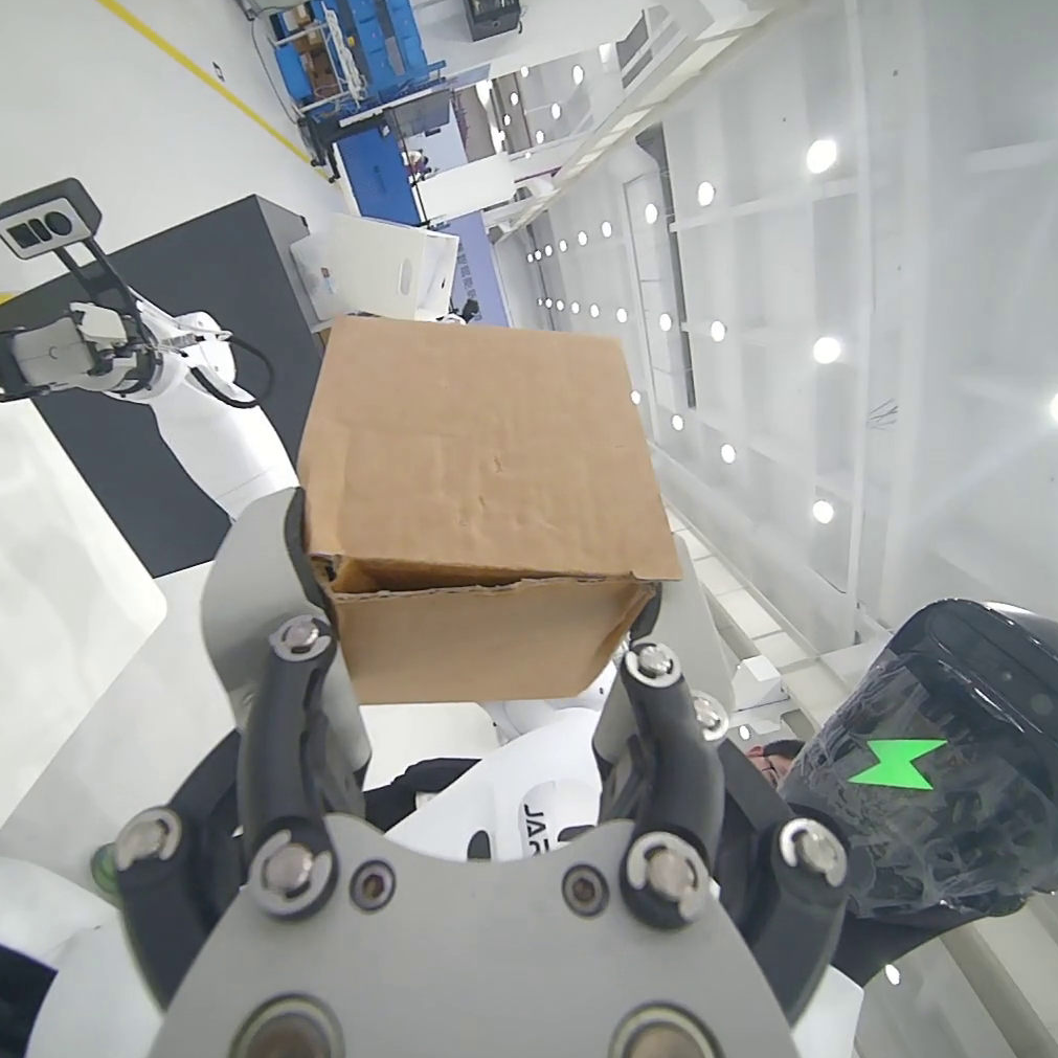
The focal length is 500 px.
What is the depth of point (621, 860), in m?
0.063
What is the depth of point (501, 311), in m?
7.764
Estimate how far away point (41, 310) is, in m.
1.077
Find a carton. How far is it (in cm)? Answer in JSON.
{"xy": [485, 471], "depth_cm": 11.1}
